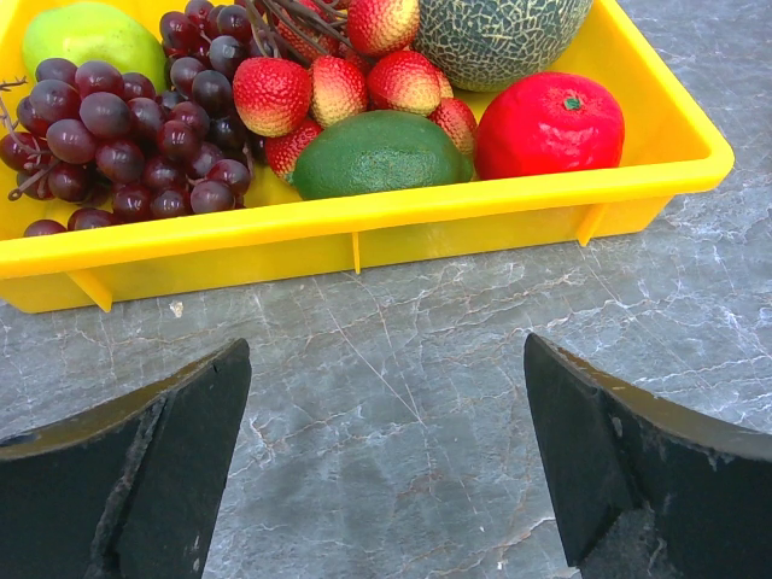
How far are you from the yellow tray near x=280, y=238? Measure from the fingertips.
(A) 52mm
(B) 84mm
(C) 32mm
B

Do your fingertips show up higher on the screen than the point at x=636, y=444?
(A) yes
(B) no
A

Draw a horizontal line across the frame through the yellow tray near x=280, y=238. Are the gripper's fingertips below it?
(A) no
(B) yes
B

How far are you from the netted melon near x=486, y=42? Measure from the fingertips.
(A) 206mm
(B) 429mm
A

